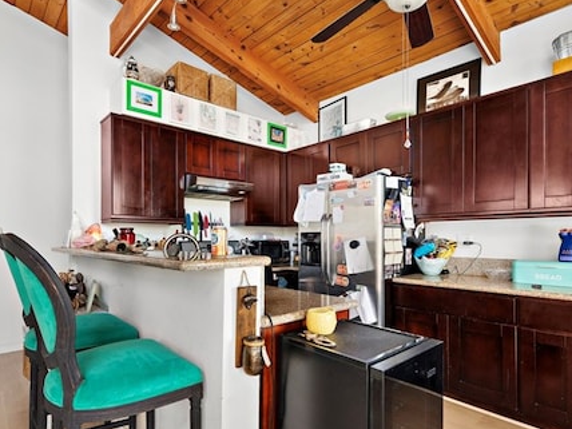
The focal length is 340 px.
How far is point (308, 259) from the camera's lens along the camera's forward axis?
3.29m

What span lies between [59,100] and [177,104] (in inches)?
63.0

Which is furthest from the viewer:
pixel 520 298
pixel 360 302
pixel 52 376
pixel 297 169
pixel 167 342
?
pixel 297 169

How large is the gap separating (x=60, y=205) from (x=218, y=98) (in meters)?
2.17

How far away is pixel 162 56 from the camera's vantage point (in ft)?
12.7

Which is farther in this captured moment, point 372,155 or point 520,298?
point 372,155

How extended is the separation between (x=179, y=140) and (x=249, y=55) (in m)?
1.38

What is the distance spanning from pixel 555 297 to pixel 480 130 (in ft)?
4.45

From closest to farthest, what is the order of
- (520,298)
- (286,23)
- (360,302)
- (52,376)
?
(52,376), (520,298), (360,302), (286,23)

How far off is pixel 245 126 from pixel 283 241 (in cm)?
146

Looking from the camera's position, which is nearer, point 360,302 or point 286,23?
point 360,302

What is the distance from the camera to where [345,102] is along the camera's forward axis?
4.19 metres

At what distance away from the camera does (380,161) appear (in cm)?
337

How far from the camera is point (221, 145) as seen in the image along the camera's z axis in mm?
3716

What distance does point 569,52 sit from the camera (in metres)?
2.41

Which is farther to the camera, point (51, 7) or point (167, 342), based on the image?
point (51, 7)

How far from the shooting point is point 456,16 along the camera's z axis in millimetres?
2987

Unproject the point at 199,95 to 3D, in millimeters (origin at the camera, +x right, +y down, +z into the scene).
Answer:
(-922, -1245, 3617)

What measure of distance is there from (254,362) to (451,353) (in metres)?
1.94

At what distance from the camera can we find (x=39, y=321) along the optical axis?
3.51 ft

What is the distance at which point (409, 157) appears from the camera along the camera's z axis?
124 inches

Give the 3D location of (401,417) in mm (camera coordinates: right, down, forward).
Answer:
(359, 638, 1027)

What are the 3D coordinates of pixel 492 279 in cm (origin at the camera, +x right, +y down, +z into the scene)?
(161, 52, 267)
